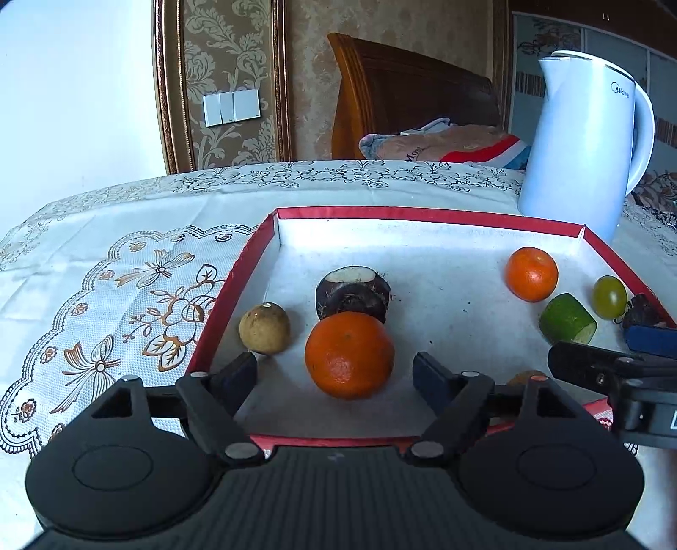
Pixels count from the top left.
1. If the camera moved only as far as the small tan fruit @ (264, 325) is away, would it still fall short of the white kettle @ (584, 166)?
yes
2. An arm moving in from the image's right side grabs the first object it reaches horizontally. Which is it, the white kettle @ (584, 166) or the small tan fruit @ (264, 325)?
the white kettle
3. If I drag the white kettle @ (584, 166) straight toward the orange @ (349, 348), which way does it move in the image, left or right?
left
